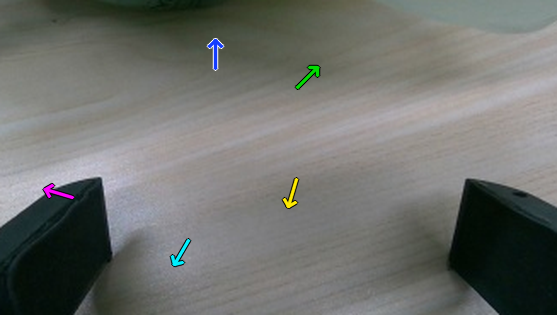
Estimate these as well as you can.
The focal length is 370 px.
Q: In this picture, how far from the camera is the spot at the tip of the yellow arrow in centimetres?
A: ~10.6 cm
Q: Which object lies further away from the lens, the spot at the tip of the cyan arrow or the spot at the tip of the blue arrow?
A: the spot at the tip of the blue arrow
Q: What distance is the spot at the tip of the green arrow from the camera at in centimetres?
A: ~13.2 cm
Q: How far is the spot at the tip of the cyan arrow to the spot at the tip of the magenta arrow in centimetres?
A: ~4.7 cm
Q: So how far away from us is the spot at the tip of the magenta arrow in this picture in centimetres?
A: ~10.5 cm
